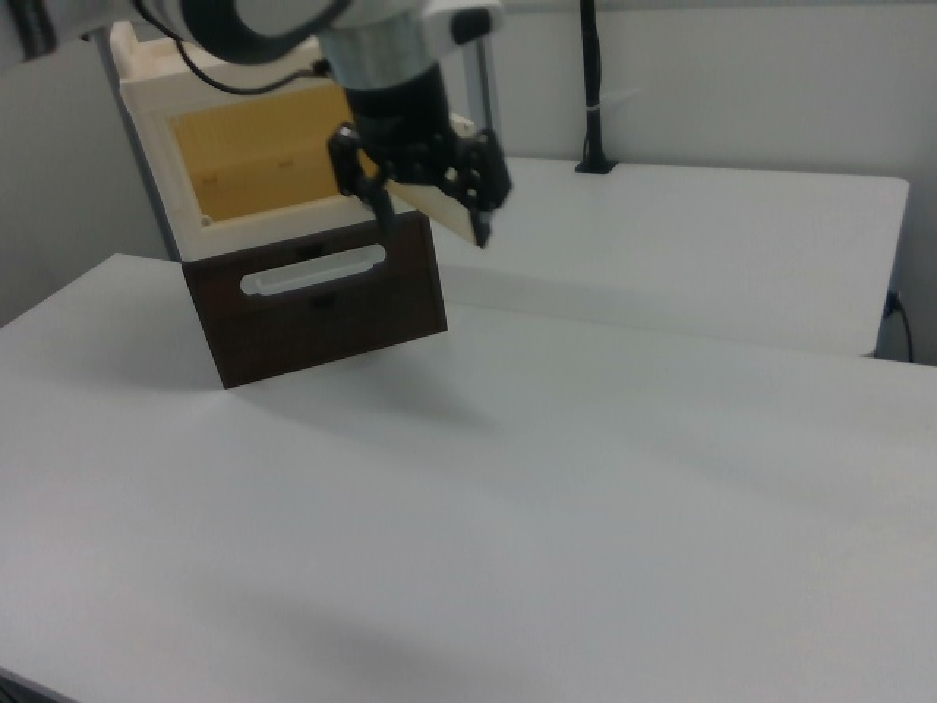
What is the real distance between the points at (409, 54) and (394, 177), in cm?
13.2
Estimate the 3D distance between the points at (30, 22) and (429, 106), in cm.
26.7
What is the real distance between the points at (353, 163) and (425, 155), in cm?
7.9
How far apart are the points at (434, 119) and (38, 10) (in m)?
0.270
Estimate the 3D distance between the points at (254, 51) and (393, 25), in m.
0.104
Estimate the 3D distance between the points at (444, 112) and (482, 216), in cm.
9.6
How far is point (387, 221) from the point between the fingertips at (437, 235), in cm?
4.5
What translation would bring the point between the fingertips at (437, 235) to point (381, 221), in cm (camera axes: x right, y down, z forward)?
-4.9, -1.1, -0.2
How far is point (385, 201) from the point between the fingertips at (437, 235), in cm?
5.3
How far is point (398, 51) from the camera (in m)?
0.611
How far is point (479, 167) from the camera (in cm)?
68.7
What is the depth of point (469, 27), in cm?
63.4
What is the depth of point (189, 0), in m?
0.514
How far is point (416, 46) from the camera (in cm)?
61.6
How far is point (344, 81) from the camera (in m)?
0.633
